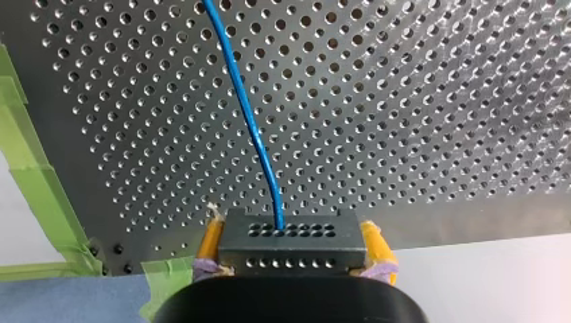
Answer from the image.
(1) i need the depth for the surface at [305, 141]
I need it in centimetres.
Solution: It's about 38.1cm away.
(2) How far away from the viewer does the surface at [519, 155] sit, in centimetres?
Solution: 39.5cm or so.
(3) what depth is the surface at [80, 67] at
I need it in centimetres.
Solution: The depth is 34.2cm.
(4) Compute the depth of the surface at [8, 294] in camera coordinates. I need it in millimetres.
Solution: Its depth is about 563mm.
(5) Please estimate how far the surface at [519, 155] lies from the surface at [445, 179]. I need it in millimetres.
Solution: It's about 72mm.
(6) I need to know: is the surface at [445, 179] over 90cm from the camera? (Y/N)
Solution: N
